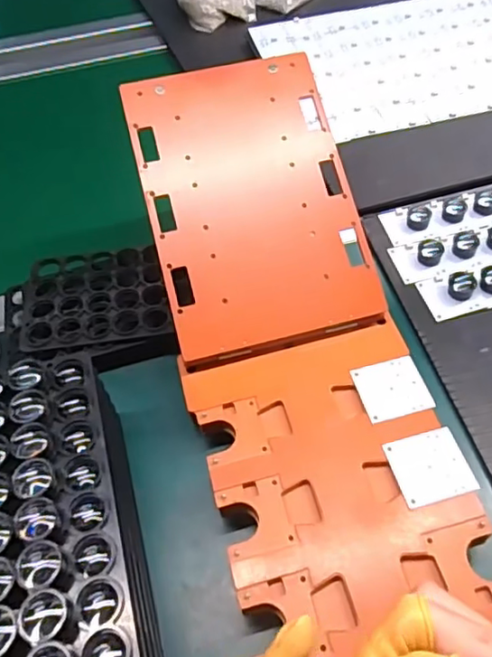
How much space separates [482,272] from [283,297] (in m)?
0.18

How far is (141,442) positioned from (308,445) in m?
0.13

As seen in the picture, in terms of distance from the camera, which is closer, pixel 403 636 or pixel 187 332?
pixel 403 636

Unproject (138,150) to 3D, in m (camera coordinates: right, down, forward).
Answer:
(-0.085, -0.141, 0.446)

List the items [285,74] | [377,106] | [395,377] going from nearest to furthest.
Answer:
[395,377] < [285,74] < [377,106]

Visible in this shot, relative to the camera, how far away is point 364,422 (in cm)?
39.9

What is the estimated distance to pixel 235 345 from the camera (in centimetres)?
42.4

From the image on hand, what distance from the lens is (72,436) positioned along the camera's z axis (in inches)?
13.88

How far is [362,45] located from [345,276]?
1.404 ft

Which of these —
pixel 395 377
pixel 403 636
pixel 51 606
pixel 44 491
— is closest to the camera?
pixel 403 636

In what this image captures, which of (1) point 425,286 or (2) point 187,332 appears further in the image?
(1) point 425,286

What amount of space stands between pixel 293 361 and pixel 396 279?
139mm

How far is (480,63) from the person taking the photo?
2.225ft

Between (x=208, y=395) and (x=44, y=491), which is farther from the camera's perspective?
(x=208, y=395)

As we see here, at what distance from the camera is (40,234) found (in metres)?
1.08

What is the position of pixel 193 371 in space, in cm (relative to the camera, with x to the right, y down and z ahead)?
(-3.9, 3.2, 43.1)

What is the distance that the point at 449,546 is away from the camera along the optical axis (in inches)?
13.71

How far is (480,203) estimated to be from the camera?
0.54 m

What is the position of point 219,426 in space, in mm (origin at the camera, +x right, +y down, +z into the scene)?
(-19, 69, 414)

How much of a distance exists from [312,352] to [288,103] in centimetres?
20.5

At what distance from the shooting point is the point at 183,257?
43.2cm

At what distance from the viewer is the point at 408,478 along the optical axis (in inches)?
14.70

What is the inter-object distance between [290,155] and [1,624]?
36.0cm
